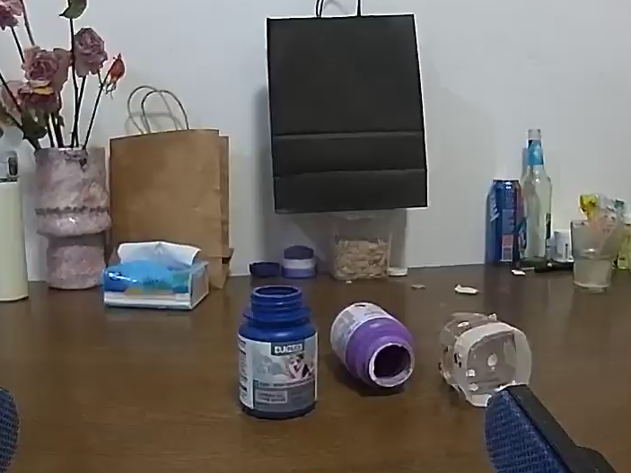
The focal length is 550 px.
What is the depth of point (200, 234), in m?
0.91
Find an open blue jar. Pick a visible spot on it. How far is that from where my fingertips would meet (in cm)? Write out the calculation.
Where the fingertips would meet: at (248, 372), depth ≈ 13.1 cm
Open blue jar: at (276, 365), depth ≈ 41.0 cm
Forward = object depth − fingertip depth = 41.0 − 13.1 = 27.9 cm
Right of the fingertips ≈ 2.1 cm
Down from the fingertips ≈ 6.9 cm
Straight-line distance = √(forward² + right² + down²) = √(27.9² + 2.1² + 6.9²) = 28.8 cm
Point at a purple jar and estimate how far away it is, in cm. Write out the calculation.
Position in the image: (375, 347)
Edges: (347, 372), (399, 320)
Size in the image = √((399 − 347)² + (372 − 320)²) = 74 px
True size ≈ 6.3 cm
Depth = focal length × true size / size in the image = 550 × 6.3 / 74 = 46.8 cm
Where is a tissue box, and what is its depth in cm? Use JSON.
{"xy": [157, 280], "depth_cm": 76.1}
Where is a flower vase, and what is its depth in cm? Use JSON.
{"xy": [72, 217], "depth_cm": 87.6}
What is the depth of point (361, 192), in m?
0.88
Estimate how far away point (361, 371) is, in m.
0.45
